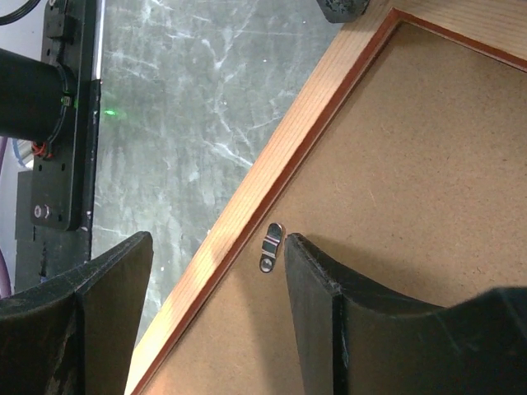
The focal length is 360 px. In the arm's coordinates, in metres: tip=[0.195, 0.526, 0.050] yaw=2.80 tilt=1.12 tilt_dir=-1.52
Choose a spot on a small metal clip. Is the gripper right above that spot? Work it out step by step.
Small metal clip: at (275, 230)
Spot straight below the gripper: (241, 240)
Error right in the image: about 0.014 m
Error up in the image: about 0.004 m
Image right, in the arm's axes = (cos(yaw), sin(yaw)) = (cos(2.80), sin(2.80)) = (-0.942, 0.335)
Image up, in the arm's axes = (-sin(yaw), cos(yaw)) = (-0.335, -0.942)
Move = error right * image right + error up * image up = 0.014 * (-0.942, 0.335) + 0.004 * (-0.335, -0.942) = (-0.015, 0.001) m
New position = tip + move = (0.195, 0.526) + (-0.015, 0.001) = (0.180, 0.527) m
Length of the move = sqrt((-0.015)^2 + 0.001^2) = 0.015 m
Lined up (within 0.02 m)? 0.015 < 0.02, so yes
